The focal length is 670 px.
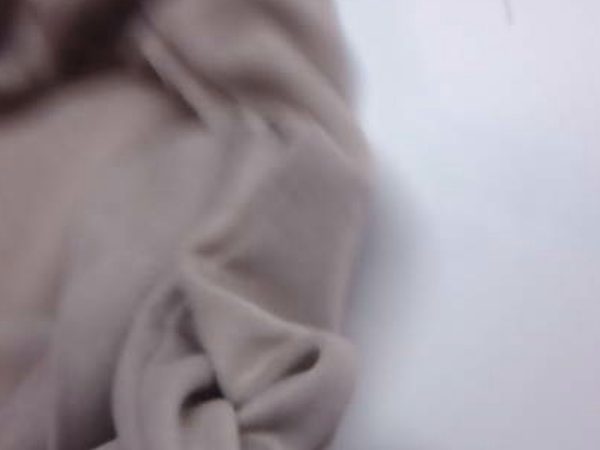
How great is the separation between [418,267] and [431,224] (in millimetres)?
11

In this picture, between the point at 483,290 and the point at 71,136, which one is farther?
the point at 71,136

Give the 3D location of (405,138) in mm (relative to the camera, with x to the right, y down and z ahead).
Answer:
(26, -21, 164)

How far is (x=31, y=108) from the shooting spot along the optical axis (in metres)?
0.204

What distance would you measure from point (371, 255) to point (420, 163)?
0.025m

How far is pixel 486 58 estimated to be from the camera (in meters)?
0.158

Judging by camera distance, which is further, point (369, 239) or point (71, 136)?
point (71, 136)

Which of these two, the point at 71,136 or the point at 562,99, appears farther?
the point at 71,136

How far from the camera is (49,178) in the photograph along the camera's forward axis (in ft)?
0.650

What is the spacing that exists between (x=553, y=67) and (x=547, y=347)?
6.2cm

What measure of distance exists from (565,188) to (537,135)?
0.045ft

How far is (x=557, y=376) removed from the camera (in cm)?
14.4

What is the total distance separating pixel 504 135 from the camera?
0.506 ft

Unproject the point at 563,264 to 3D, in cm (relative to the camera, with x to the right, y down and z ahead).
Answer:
(5.7, 0.9, 14.6)

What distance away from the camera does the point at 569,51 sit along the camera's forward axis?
0.493ft

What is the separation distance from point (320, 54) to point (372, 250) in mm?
49

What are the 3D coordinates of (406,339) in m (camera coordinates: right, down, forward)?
(0.025, 0.027, 0.159)

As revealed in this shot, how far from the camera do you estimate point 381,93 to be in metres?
0.168

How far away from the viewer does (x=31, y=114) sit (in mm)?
204

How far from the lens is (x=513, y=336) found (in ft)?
0.488
